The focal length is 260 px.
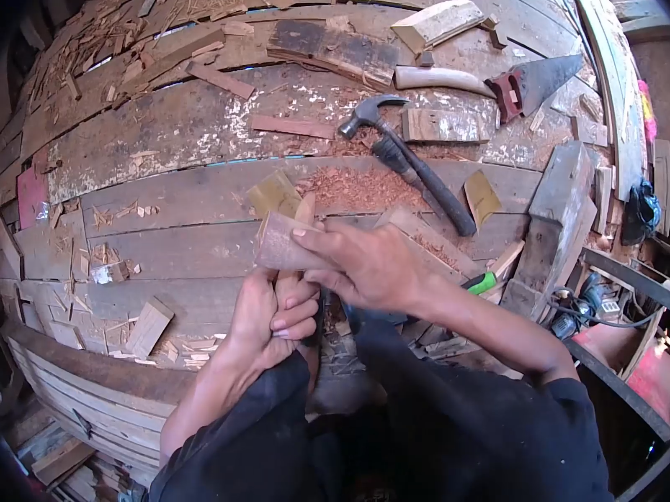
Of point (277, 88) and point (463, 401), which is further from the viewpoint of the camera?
point (277, 88)

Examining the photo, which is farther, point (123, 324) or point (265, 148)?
point (123, 324)

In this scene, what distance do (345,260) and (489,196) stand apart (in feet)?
1.299

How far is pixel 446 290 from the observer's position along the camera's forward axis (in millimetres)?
276

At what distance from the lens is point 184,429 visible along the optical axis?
22.6cm

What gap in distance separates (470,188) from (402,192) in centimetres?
14.7

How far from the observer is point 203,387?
0.230 m

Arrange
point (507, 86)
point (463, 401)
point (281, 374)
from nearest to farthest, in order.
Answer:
point (463, 401) → point (281, 374) → point (507, 86)

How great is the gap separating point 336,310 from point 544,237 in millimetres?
485

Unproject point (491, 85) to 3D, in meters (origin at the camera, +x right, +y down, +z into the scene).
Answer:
(0.313, -0.335, 0.367)

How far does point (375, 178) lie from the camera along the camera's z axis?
43.3 cm

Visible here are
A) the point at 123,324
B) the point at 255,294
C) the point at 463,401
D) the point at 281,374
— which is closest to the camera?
the point at 463,401

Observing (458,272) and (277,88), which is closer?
(277,88)

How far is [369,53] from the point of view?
1.106ft

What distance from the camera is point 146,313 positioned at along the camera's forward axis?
1.421ft

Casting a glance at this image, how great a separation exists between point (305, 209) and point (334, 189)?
16.5 centimetres

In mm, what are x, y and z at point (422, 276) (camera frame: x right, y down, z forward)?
(101, 30, 287)

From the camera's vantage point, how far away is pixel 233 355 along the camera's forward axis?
0.228 m

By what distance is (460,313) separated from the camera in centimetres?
26.3

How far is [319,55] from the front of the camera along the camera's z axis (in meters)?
0.332

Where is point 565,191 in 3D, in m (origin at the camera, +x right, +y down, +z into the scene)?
(0.490, -0.126, 0.373)

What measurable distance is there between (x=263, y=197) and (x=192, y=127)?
0.199 metres

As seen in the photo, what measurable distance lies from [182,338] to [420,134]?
648 mm
